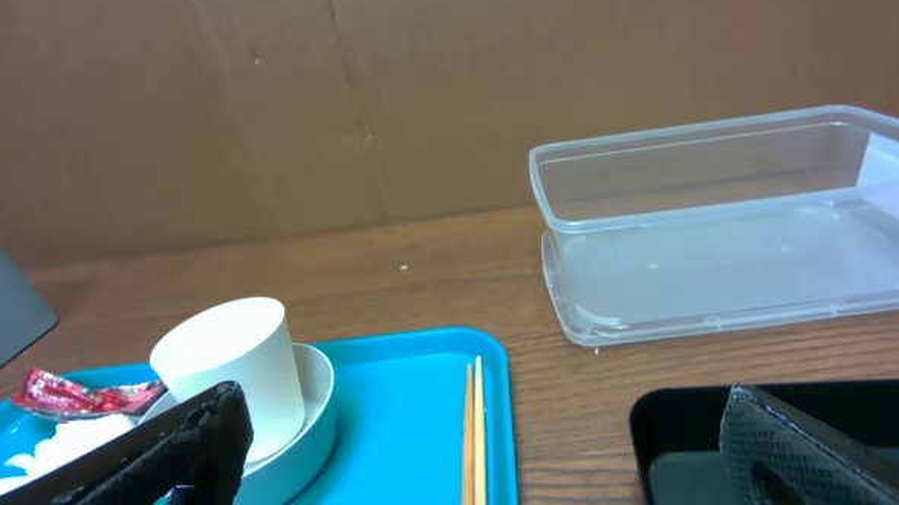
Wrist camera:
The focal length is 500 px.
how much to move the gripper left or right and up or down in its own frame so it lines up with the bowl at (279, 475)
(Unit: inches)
left: 4.4 inches, down: 6.5 inches
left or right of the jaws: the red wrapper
left
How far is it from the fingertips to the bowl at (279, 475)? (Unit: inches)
around 9.1 inches
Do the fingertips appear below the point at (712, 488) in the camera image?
no
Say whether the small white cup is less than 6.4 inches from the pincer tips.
no
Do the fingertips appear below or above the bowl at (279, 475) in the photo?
above
